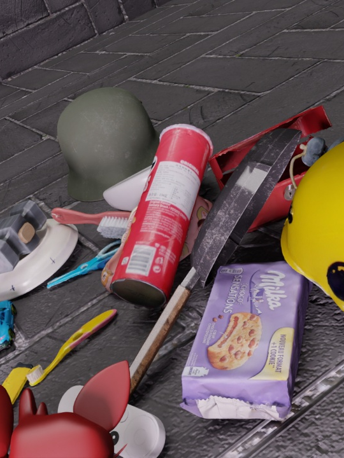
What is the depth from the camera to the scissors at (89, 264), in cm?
83.3
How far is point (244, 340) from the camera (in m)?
0.530
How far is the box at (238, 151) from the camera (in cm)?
80.1
